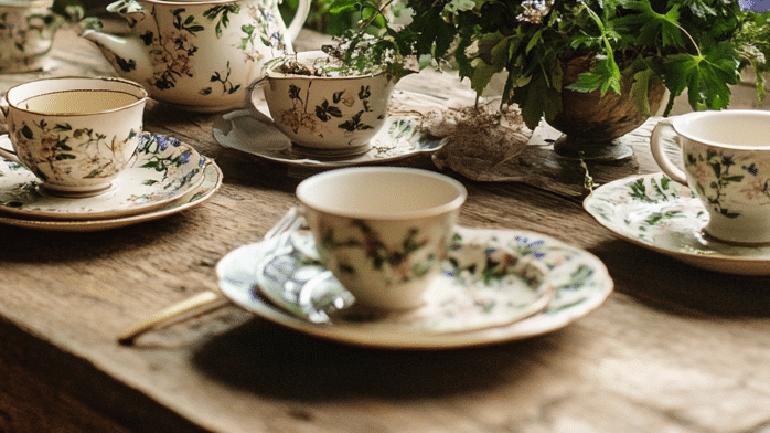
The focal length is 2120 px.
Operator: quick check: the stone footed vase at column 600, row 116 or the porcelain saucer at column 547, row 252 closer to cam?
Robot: The porcelain saucer
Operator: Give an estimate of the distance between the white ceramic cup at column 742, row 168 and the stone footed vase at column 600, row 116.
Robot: ~19 centimeters
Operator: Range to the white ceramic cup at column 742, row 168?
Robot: ~126 centimeters
